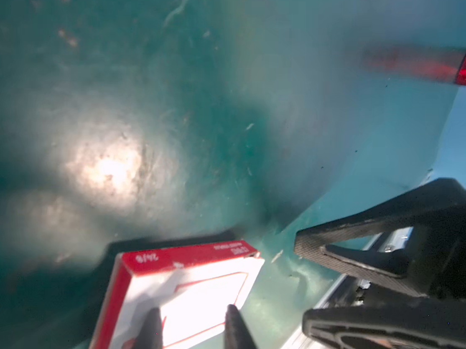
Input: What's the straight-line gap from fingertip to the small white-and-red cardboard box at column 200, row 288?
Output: About 0.014 m
